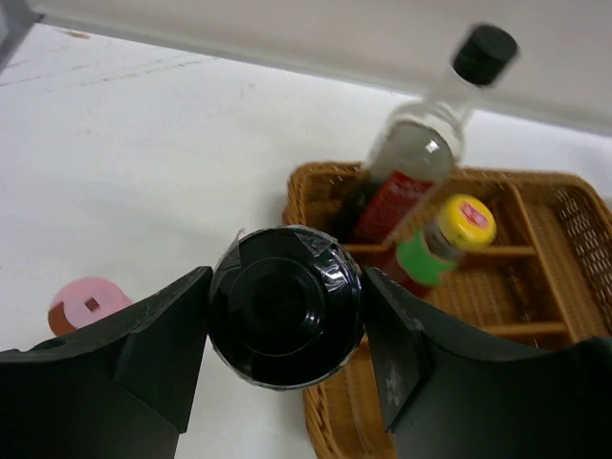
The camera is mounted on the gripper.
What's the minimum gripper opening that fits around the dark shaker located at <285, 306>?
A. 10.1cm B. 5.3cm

B

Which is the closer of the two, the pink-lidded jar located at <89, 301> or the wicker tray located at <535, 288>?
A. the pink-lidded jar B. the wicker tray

A

